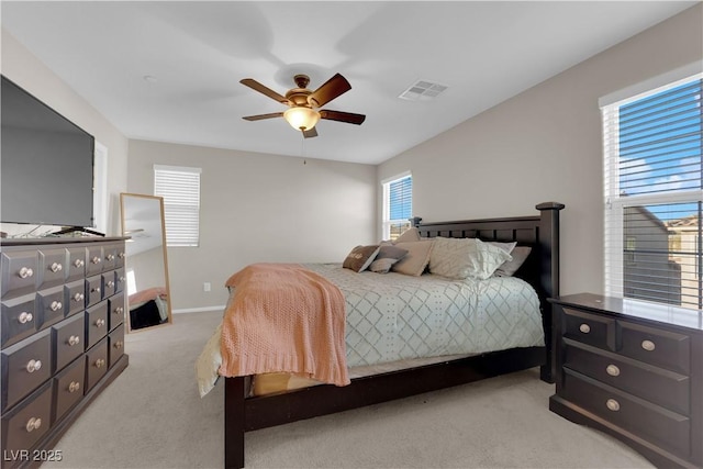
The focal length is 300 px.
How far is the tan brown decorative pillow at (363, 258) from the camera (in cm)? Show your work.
Endpoints: (375, 244), (354, 271)
True size ≈ 33.7 cm
Size in the image = √((375 − 354)² + (271 − 244)²) = 34 px
Depth = focal length × true size ÷ size in the image = 300 × 33.7 ÷ 34 = 297.4 cm
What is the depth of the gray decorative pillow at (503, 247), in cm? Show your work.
Endpoints: (486, 242), (516, 242)
True size ≈ 26.4 cm
Size in the image = 516 − 486 = 30 px
Depth = focal length × true size ÷ size in the image = 300 × 26.4 ÷ 30 = 264.0 cm
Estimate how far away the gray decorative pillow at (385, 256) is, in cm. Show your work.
Endpoints: (395, 245), (380, 273)
True size ≈ 31.1 cm
Size in the image = √((395 − 380)² + (273 − 245)²) = 32 px
Depth = focal length × true size ÷ size in the image = 300 × 31.1 ÷ 32 = 291.6 cm
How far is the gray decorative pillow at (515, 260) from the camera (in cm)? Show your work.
Endpoints: (526, 246), (501, 277)
True size ≈ 33.6 cm
Size in the image = √((526 − 501)² + (277 − 246)²) = 40 px
Depth = focal length × true size ÷ size in the image = 300 × 33.6 ÷ 40 = 252.0 cm
